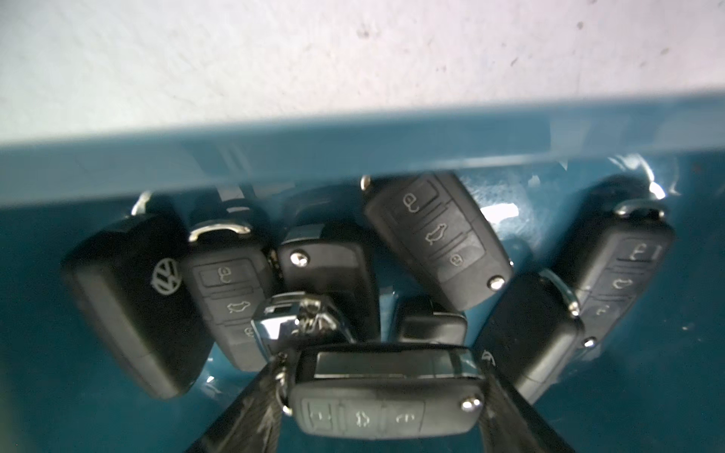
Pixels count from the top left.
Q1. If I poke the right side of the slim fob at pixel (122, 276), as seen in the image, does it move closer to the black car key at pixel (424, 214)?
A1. no

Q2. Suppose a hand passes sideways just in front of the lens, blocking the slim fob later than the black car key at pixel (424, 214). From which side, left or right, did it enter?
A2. right

